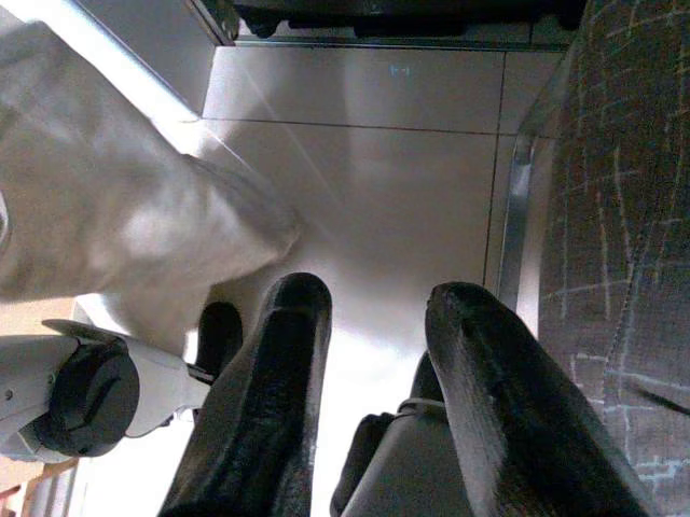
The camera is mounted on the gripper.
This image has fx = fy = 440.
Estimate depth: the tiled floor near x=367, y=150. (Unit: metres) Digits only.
0.659
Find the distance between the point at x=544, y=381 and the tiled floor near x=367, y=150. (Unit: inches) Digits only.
24.4
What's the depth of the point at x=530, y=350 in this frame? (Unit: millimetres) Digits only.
70
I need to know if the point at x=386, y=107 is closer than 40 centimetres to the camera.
No.
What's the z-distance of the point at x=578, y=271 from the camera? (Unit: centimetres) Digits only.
19.2
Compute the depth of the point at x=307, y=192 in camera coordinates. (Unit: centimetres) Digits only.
66.5
